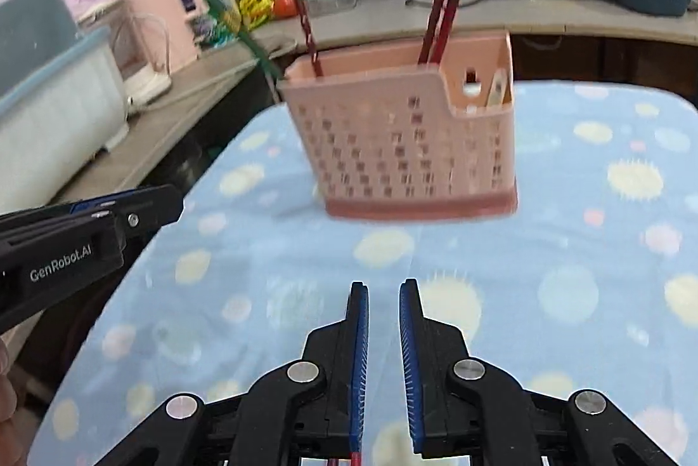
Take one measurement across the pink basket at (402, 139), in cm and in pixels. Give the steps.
Physical span ~ 16.0 cm
Edges: (392, 42), (409, 220)
Span in the image = sqrt((409 - 392)**2 + (220 - 42)**2) = 179 px
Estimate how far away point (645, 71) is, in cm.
71.5
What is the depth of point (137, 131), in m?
0.536
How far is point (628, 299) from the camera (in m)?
0.244
